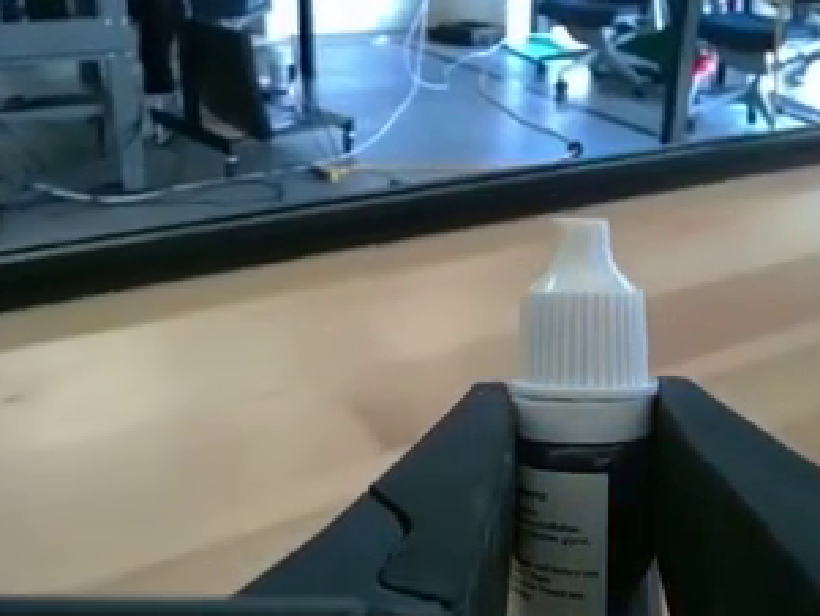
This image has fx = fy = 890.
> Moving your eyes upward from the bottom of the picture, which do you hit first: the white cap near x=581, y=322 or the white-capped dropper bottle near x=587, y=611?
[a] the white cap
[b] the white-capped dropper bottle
b
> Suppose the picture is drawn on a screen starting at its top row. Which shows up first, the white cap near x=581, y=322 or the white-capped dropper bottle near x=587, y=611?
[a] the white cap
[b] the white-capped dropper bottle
a
